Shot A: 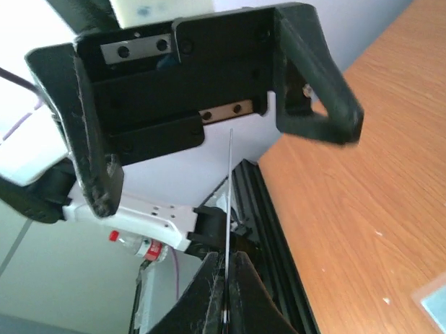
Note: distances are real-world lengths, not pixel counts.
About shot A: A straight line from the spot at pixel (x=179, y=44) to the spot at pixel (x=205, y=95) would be 1.3 inches long.
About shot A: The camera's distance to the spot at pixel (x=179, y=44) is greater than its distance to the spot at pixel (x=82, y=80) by 1.1 inches.
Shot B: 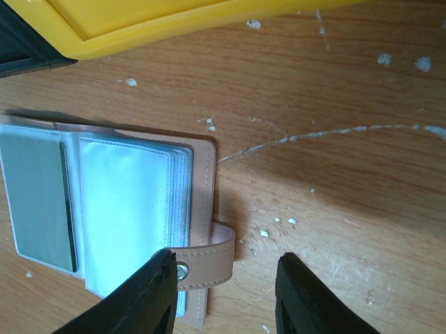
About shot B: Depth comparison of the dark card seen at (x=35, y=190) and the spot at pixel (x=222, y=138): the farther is the dark card seen at (x=35, y=190).
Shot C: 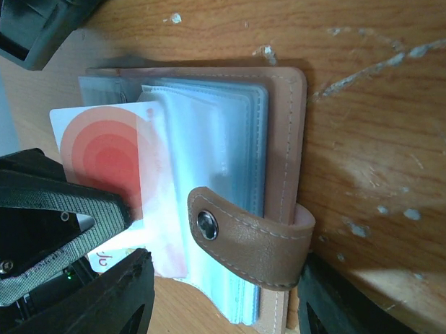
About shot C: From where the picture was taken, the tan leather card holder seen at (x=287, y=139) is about 3.3 inches away.
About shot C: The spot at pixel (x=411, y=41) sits 2.3 inches from the camera.
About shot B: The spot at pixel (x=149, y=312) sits 2.6 inches from the camera.
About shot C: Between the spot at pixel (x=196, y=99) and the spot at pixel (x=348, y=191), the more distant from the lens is the spot at pixel (x=196, y=99).
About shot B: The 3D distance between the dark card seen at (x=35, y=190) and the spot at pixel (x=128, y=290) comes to 5.9 inches.
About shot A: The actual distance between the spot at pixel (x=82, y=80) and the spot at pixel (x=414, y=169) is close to 15.8 inches.
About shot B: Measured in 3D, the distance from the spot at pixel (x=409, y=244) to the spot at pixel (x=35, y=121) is 8.0 inches.
